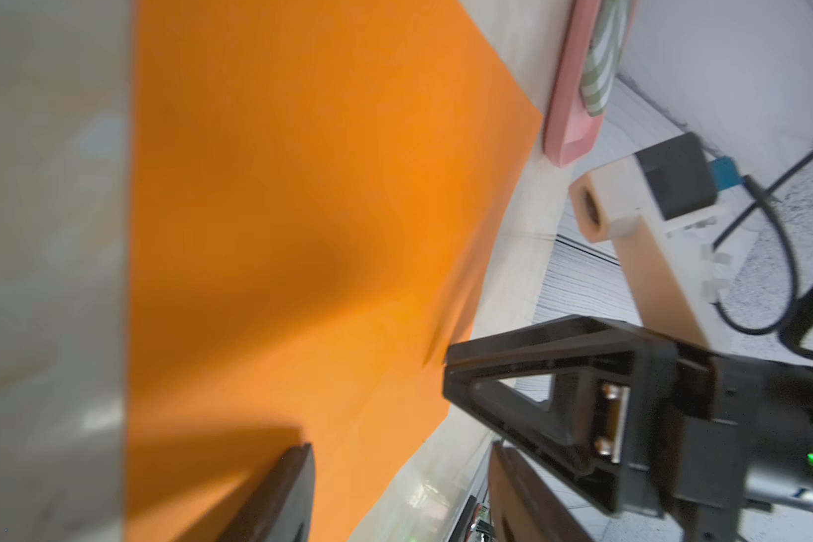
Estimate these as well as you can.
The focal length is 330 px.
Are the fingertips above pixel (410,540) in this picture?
Yes.
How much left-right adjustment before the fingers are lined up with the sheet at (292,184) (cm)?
Left: 2.0 cm.
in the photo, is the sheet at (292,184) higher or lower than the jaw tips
Higher.
